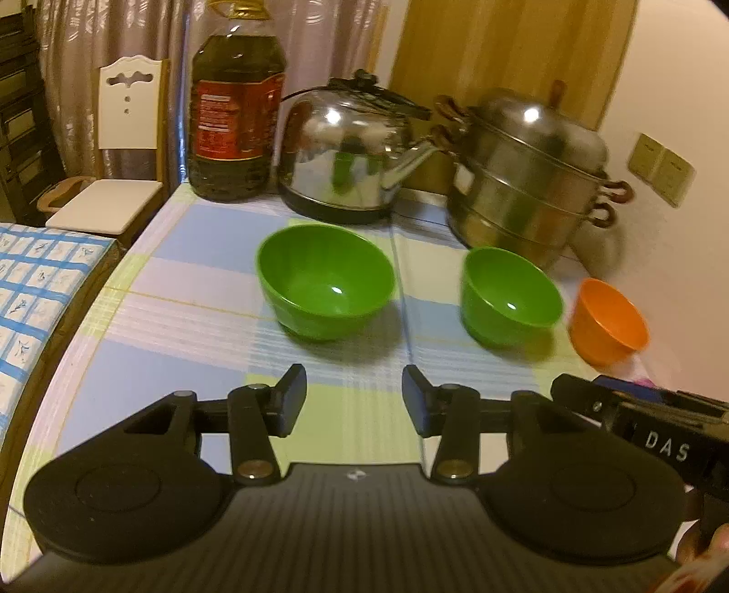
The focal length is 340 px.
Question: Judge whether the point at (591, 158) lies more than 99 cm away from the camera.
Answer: no

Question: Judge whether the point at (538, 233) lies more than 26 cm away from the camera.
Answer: yes

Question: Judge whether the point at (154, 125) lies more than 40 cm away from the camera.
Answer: yes

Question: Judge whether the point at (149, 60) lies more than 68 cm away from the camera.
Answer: yes

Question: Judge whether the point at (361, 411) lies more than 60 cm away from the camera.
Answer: no

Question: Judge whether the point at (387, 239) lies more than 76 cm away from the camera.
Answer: no

